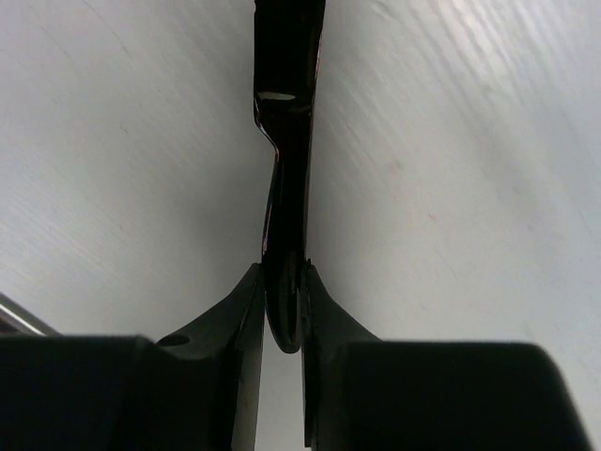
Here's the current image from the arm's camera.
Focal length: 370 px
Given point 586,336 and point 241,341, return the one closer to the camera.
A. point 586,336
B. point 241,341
B.
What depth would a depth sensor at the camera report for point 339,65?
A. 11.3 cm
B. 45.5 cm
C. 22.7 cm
A.
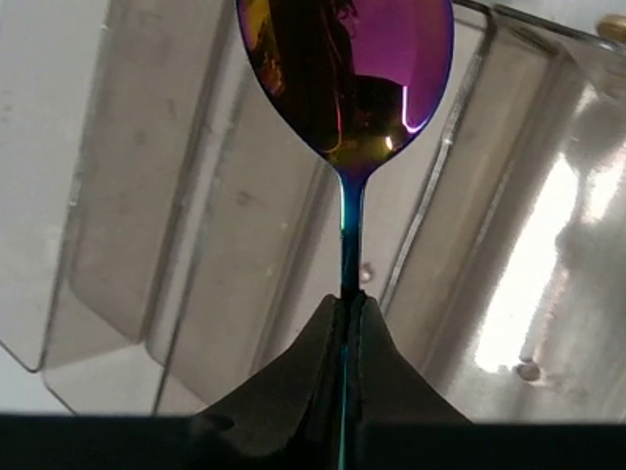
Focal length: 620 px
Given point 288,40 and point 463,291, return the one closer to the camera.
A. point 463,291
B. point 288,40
B.
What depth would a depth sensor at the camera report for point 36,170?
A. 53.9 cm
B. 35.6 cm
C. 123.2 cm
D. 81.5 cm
B.
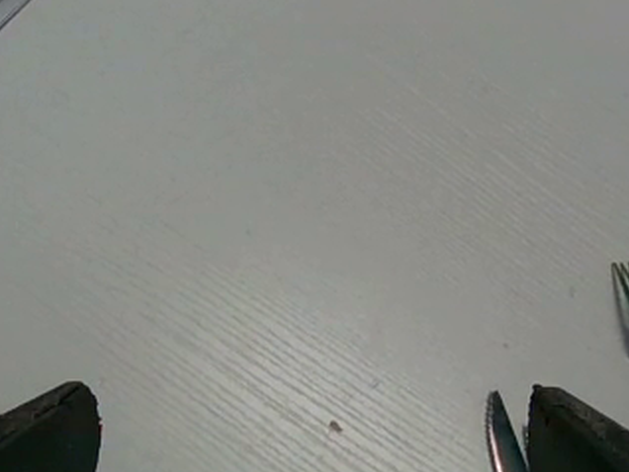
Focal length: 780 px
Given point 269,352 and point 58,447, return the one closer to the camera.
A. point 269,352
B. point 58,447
B.
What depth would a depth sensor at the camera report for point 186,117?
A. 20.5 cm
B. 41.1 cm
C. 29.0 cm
B.
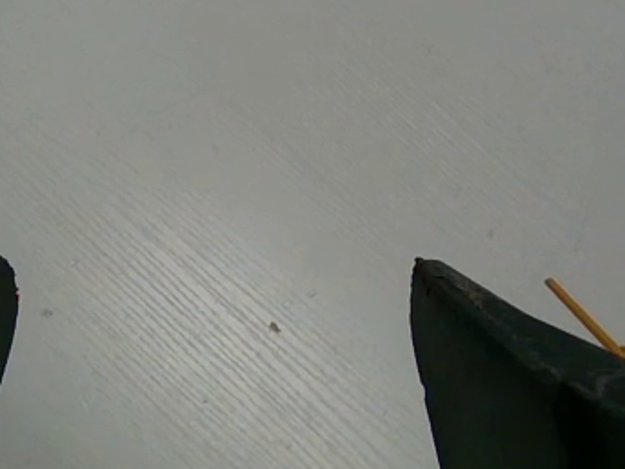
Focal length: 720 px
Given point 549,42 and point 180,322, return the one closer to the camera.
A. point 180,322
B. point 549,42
A.
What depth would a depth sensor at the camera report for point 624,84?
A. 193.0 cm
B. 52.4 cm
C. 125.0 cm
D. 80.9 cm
B.
